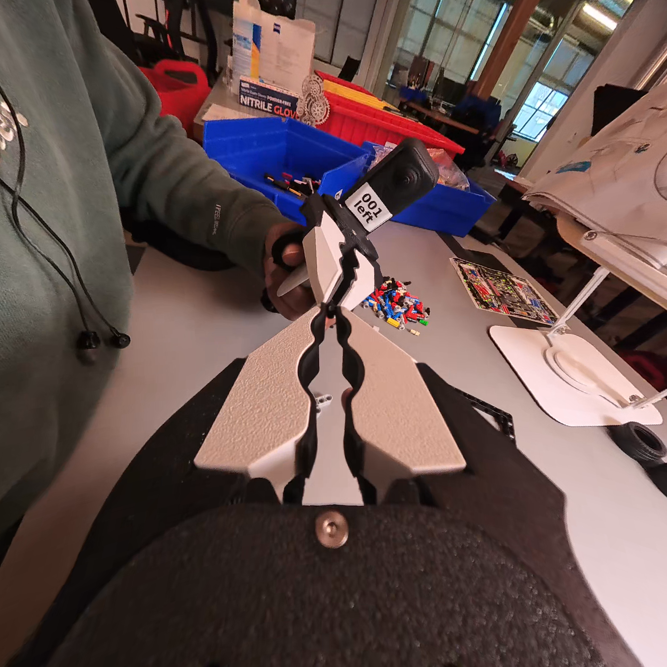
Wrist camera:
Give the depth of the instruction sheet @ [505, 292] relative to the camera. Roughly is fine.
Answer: 55 cm
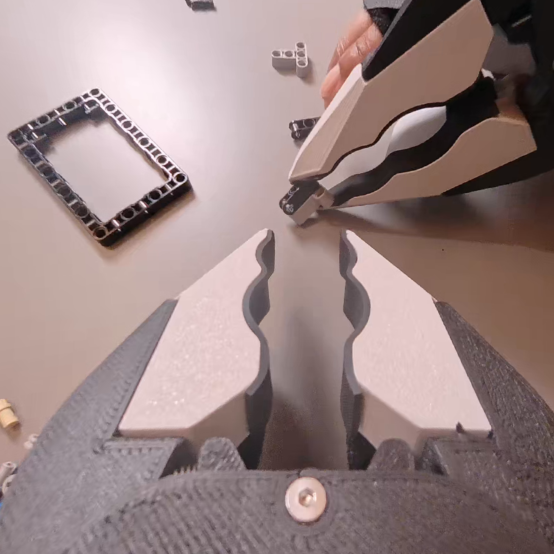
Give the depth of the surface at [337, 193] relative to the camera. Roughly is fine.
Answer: 17 cm
